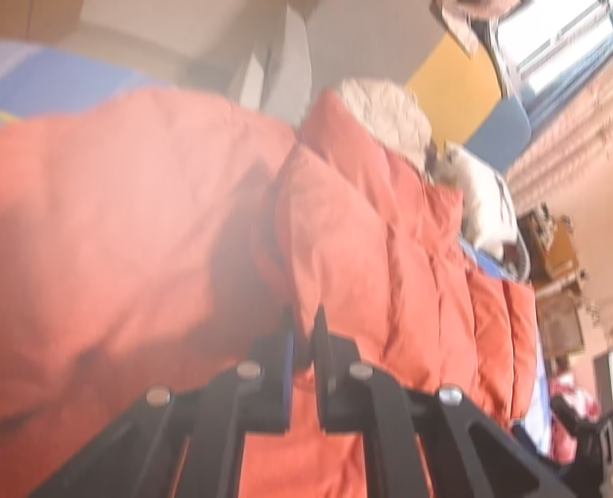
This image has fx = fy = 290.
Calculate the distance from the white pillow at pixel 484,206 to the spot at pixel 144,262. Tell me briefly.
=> ~37.8 in
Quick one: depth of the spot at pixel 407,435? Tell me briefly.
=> Approximately 2.1 in.
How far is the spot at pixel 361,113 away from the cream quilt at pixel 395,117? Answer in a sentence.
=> That's roughly 5.3 in.
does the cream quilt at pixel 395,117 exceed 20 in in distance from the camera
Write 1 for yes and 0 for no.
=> 1
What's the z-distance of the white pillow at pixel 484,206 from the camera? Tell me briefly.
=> Looks like 31.9 in.
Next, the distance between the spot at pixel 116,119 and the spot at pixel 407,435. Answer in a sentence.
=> They're about 7.7 in apart.
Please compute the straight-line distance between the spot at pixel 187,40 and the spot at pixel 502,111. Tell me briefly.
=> Around 52.9 in.
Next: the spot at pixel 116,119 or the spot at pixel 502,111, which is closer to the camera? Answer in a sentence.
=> The nearer one is the spot at pixel 116,119.
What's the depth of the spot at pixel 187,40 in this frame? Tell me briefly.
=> Around 34.7 in.
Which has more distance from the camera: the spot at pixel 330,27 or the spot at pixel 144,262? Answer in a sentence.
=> The spot at pixel 330,27 is more distant.
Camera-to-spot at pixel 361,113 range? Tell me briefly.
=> 25.9 in, roughly.
